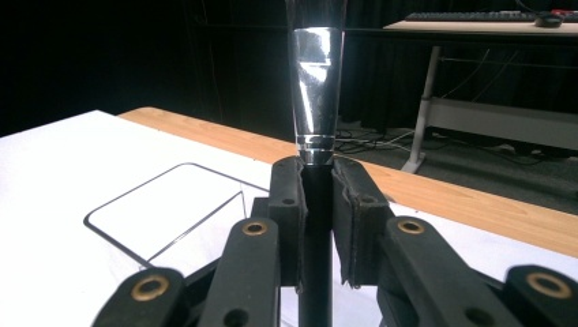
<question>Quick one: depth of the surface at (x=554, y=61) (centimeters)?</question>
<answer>133.2 centimeters</answer>
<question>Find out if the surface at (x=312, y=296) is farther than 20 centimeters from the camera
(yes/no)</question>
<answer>No</answer>
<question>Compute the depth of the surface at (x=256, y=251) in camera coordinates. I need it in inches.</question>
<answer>2.4 inches</answer>
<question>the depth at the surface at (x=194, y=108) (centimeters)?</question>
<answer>152.6 centimeters</answer>
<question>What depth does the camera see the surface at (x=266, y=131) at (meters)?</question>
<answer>1.655 meters</answer>
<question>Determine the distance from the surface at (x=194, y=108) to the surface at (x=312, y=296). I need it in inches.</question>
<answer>61.0 inches</answer>
